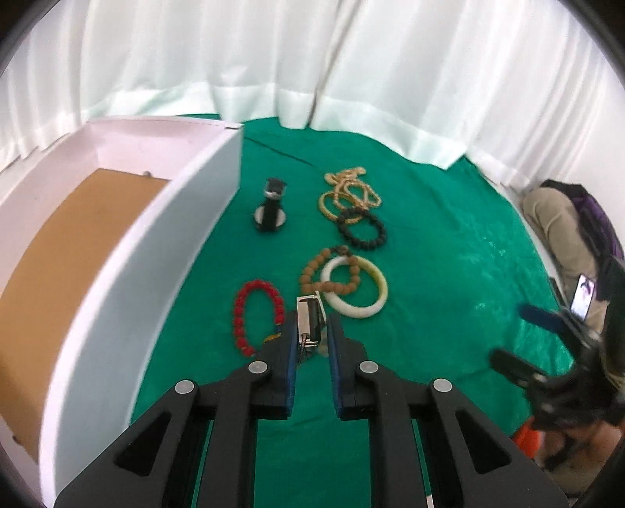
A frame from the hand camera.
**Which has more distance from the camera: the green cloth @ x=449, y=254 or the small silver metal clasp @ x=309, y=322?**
the green cloth

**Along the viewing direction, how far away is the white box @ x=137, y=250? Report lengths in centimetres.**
~12.9 centimetres

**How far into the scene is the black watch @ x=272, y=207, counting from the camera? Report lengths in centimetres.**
~25.3 centimetres

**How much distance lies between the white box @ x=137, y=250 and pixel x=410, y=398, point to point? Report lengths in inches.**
~6.6 inches

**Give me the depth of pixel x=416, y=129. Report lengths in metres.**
~0.476 metres

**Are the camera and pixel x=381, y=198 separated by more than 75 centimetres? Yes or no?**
no

